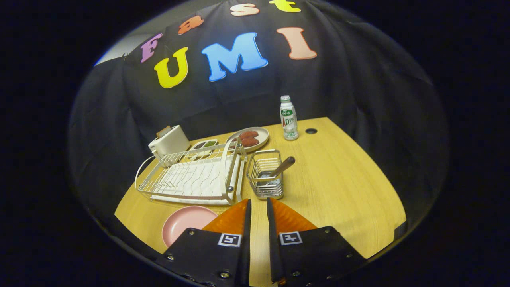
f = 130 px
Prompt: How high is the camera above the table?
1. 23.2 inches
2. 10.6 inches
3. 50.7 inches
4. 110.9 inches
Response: 2

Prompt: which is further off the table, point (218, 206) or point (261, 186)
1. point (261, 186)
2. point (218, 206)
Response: 1

